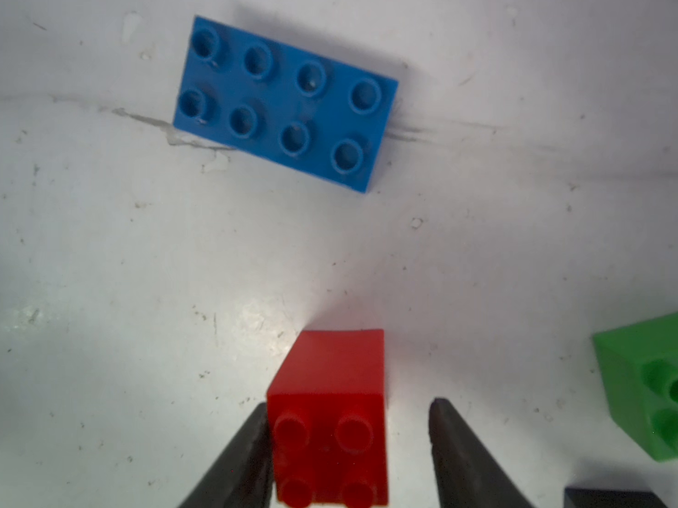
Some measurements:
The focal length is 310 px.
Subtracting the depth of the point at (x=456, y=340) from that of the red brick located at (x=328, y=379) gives -0.03m.
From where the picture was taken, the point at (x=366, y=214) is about 0.11m away.
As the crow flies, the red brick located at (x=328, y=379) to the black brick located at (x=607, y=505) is 0.12m.
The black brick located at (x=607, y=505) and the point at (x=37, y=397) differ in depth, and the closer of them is the black brick located at (x=607, y=505).
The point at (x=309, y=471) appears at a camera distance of 0.08m.
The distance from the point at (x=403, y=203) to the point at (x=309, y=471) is 0.08m.
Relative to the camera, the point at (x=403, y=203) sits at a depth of 0.11m.
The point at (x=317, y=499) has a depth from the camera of 0.08m.
